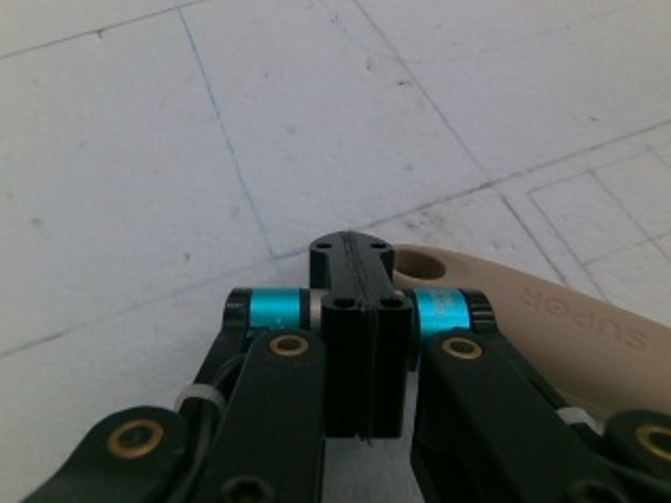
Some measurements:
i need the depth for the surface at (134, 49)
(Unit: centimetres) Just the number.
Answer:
16.7
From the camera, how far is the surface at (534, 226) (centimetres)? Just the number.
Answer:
12.3
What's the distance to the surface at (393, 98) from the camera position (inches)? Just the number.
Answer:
5.9
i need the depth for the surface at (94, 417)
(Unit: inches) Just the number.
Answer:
3.9
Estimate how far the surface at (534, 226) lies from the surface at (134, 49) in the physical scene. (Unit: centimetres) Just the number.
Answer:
15.1
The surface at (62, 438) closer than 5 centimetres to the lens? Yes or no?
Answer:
No
